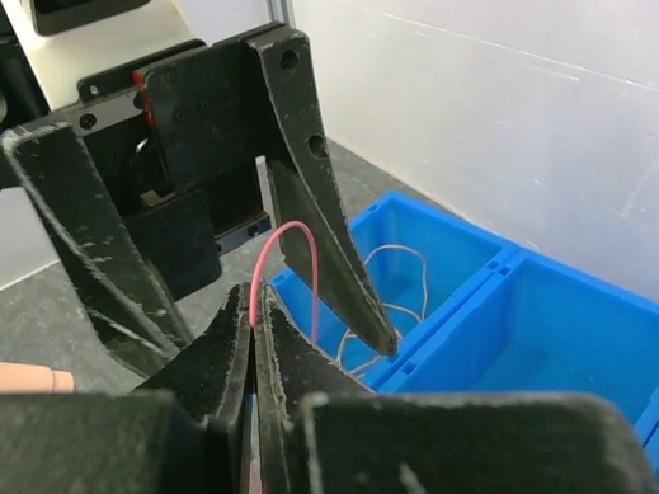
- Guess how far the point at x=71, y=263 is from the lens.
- I'd say 0.182m.
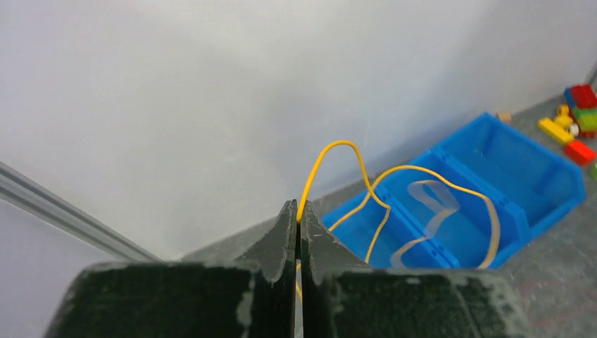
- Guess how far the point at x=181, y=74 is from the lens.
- I'd say 0.432m.
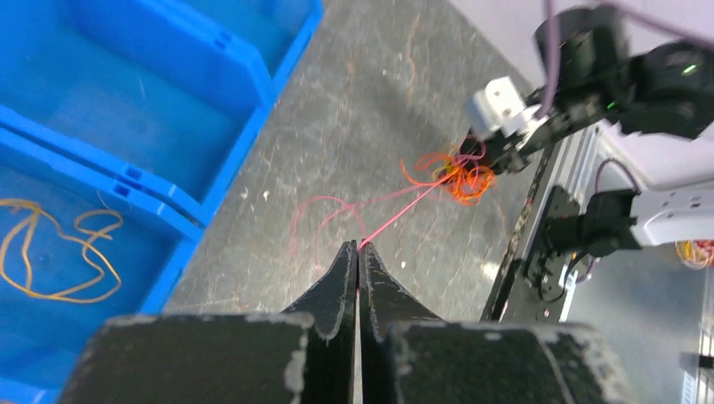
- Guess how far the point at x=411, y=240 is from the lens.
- I'd say 0.510m.
